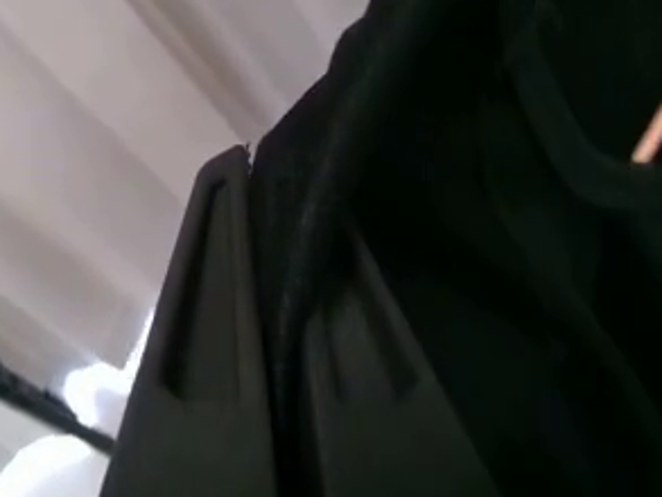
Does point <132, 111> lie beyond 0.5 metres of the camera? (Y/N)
Y
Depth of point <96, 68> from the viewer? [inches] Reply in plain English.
Point <96, 68> appears at a camera distance of 43.1 inches.
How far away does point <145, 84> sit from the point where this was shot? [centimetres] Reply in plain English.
Point <145, 84> sits 116.5 centimetres from the camera.
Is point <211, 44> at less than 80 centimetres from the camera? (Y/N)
N
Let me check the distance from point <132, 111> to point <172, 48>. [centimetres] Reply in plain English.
Measured point to point, point <132, 111> and point <172, 48> are 12.3 centimetres apart.
